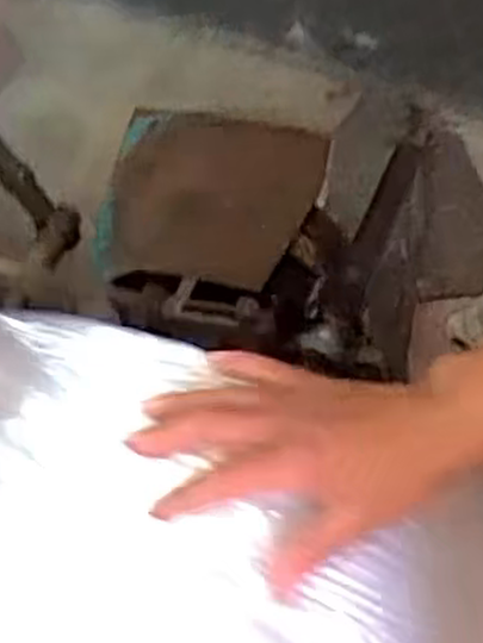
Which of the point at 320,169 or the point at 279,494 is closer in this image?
the point at 279,494

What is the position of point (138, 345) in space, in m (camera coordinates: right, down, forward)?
(-0.056, 0.014, 0.515)

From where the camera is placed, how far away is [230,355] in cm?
50.2

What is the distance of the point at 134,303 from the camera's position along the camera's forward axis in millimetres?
847

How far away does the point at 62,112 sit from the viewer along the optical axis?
1.564 metres

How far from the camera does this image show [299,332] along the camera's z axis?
81.5cm

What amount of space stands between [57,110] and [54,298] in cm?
71.0

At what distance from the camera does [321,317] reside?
82.9cm

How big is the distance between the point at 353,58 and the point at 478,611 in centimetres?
110.7

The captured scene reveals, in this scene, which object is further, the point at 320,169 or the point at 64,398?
the point at 320,169

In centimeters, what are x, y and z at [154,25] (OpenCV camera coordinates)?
(-14.2, -47.0, 155.9)

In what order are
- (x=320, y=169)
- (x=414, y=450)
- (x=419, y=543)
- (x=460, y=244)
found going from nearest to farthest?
1. (x=414, y=450)
2. (x=419, y=543)
3. (x=320, y=169)
4. (x=460, y=244)

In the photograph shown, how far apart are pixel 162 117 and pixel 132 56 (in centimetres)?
65.4

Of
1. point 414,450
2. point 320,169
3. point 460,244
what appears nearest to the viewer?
point 414,450

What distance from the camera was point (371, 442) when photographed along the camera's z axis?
437mm

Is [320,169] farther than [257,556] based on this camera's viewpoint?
Yes

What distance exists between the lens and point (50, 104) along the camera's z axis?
5.104 feet

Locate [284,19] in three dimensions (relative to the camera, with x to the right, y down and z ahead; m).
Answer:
(0.062, -0.455, 1.499)

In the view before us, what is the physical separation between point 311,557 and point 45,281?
1.758 ft

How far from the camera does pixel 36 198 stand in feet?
3.074

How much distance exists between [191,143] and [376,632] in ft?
1.958

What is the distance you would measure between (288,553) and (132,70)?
4.041 ft

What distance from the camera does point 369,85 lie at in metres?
1.454
